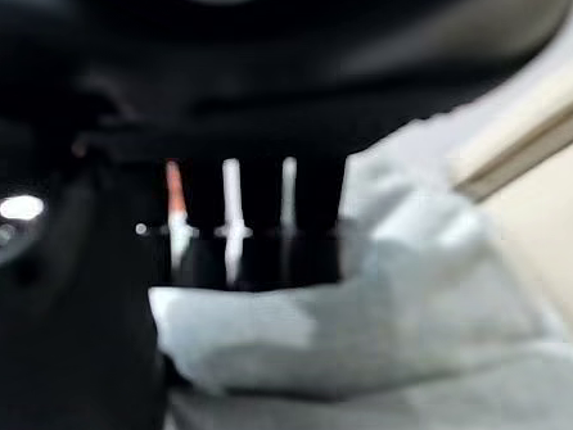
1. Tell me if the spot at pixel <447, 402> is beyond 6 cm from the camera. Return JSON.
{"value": true}
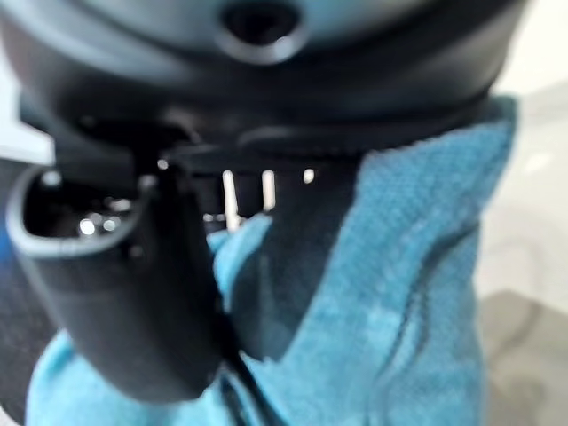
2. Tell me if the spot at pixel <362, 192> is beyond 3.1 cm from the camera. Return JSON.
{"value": true}
